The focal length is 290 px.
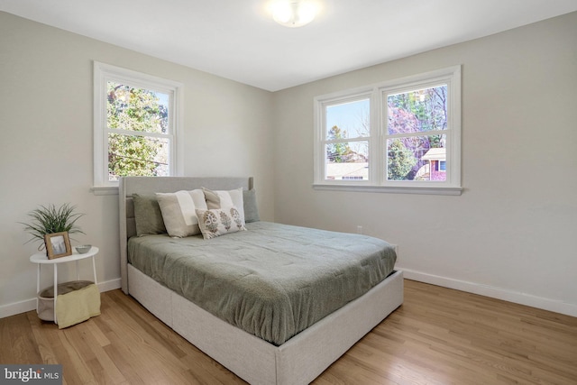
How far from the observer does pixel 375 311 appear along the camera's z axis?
7.20 feet

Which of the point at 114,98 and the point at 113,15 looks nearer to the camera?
the point at 113,15

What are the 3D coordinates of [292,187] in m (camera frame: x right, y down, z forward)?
(0.06, -0.08, 4.39)

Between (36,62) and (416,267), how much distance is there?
13.6 ft

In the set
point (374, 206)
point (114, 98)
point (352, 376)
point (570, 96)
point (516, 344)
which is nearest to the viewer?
point (352, 376)

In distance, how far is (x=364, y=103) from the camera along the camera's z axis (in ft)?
12.1

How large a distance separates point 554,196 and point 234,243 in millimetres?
2757

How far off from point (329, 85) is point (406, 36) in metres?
1.29

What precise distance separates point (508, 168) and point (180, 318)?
10.0ft

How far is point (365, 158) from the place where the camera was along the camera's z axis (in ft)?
12.1

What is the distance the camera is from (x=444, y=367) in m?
1.75

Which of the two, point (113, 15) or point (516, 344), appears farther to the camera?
point (113, 15)

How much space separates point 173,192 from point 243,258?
1.53 m

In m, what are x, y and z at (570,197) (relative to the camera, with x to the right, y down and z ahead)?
(2.34, 0.04, 2.41)

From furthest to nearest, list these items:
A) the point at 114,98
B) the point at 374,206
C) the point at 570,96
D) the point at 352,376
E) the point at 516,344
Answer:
the point at 374,206 > the point at 114,98 > the point at 570,96 > the point at 516,344 > the point at 352,376

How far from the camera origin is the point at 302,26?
8.45 ft

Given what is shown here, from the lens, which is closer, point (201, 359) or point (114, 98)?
point (201, 359)

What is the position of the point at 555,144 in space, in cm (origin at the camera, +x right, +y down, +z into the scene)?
(226, -40, 246)

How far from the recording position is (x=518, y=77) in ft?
8.56

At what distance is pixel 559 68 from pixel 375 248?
2.17 metres

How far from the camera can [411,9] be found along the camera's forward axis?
232cm

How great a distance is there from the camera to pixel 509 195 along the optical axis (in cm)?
267

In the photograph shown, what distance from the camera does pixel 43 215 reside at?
2.49 meters
